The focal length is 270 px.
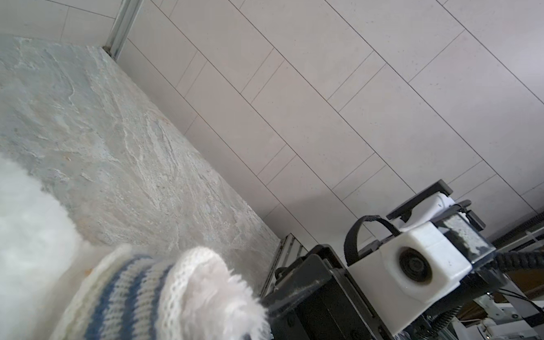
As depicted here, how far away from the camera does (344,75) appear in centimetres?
67.0

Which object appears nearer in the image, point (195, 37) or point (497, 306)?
point (195, 37)

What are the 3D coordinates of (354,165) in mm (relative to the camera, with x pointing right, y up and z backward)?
(194, 6, -713)

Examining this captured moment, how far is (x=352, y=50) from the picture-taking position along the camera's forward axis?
65.5 centimetres

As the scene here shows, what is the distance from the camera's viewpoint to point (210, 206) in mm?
607

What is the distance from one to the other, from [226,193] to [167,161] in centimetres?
16.8

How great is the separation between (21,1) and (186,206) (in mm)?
509

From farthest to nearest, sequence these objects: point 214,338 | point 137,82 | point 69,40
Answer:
point 137,82
point 69,40
point 214,338

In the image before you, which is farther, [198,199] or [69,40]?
[69,40]

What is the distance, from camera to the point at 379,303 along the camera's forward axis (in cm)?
20.5

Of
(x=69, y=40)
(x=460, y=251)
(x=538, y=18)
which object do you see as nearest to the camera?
(x=460, y=251)

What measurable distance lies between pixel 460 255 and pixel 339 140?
0.558 metres

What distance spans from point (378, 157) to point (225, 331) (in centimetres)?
67.3

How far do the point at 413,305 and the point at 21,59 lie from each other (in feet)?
2.325

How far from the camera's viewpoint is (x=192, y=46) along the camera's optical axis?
28.58 inches

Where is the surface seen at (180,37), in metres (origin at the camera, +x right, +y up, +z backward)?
(-0.253, 0.332, -0.728)

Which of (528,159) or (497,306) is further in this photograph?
(497,306)

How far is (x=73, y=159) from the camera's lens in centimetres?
41.7

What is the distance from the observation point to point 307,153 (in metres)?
0.731

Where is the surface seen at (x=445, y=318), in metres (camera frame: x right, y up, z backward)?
(0.147, -0.120, -0.256)

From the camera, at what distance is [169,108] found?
78.7 cm

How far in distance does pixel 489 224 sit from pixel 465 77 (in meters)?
0.303

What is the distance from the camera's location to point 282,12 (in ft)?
2.181
